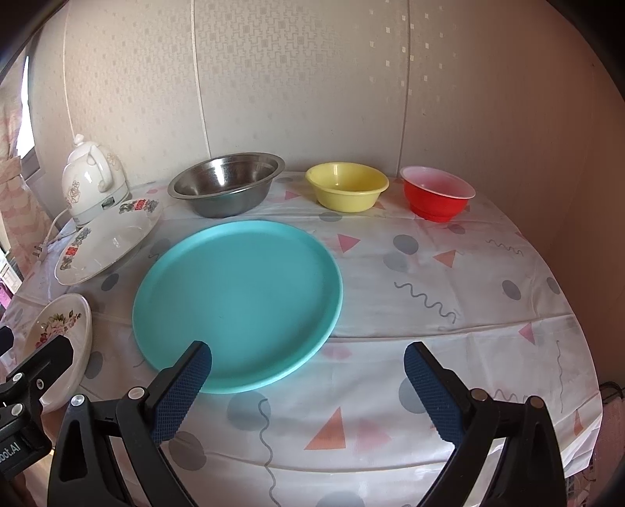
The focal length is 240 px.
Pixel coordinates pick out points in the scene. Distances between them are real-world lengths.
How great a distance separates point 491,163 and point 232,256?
59.1 cm

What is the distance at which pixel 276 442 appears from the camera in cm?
12.3

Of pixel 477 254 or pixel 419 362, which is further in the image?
pixel 477 254

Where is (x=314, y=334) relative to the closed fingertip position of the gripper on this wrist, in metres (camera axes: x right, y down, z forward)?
(0.004, 0.010, 0.049)

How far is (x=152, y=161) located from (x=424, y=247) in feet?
1.80

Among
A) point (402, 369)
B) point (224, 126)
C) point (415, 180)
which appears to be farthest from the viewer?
point (224, 126)

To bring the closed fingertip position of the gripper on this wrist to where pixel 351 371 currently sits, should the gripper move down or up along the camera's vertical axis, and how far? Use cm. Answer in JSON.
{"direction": "down", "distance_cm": 3.5}

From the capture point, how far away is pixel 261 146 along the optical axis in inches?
16.32

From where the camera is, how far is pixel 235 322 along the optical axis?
190mm

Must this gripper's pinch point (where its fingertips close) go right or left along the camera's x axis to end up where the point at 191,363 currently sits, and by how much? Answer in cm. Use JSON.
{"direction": "left", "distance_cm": 4.8}

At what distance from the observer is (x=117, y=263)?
24.7 cm

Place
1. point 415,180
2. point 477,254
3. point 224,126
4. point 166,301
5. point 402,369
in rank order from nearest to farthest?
point 402,369 < point 166,301 < point 477,254 < point 415,180 < point 224,126

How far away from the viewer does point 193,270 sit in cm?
23.5

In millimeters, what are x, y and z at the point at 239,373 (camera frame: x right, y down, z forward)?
(-49, 73, 157)

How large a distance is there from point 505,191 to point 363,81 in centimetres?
45.8

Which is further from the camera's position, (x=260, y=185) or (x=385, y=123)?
(x=385, y=123)

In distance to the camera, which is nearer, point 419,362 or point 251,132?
point 419,362

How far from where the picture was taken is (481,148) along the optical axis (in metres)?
0.38

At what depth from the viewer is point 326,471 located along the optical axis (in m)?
0.11

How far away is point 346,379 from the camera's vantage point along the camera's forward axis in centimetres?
15.6

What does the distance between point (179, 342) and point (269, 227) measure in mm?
163

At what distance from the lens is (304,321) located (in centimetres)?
19.1

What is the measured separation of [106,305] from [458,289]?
0.38m

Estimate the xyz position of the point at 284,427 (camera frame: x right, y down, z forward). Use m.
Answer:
(-0.015, 0.100, 0.131)

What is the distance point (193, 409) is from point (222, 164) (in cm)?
36.0

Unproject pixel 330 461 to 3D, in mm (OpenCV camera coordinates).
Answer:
(14, 116, 114)

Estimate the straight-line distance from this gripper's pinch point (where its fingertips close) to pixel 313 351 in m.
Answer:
0.04
